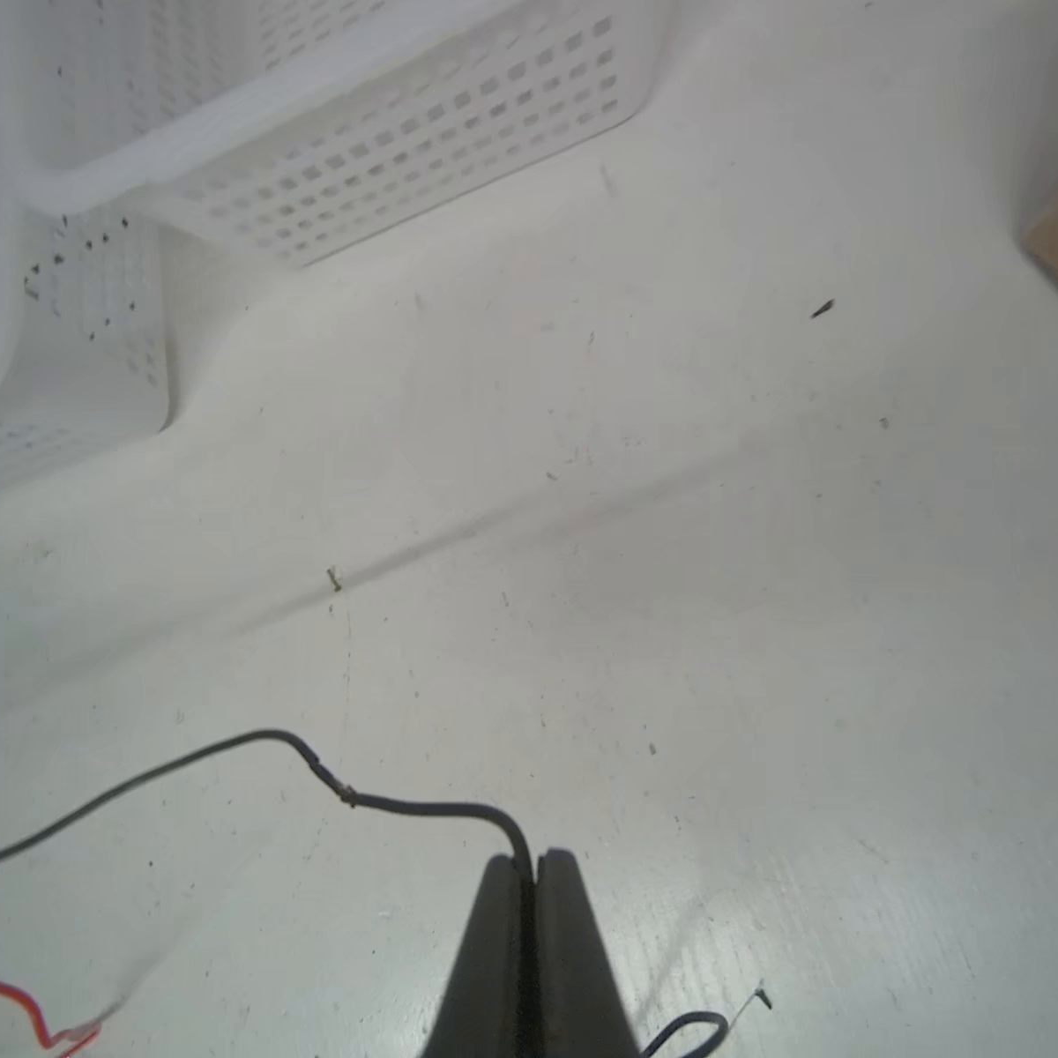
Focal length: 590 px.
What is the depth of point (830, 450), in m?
0.215
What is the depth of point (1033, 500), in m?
0.190
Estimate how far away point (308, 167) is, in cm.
23.2
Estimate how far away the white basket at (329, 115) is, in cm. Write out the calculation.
Physical span ≈ 23.0 cm
Opposite edges: (0, 132), (596, 132)
Span in pixels = 596 − 0 = 596 px
Distance = focal length × physical span ÷ span in pixels = 590 × 23.0 ÷ 596 = 22.8 cm
